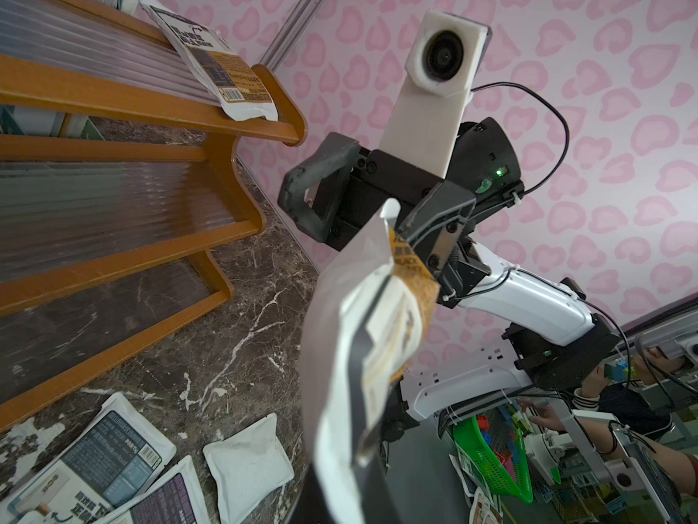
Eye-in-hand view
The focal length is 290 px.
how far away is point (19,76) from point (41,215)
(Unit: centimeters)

15cm

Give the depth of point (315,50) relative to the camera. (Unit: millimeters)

738mm

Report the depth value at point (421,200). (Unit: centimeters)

16cm

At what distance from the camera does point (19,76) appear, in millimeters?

140mm

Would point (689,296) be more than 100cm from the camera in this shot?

nope

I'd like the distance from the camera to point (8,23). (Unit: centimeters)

15cm

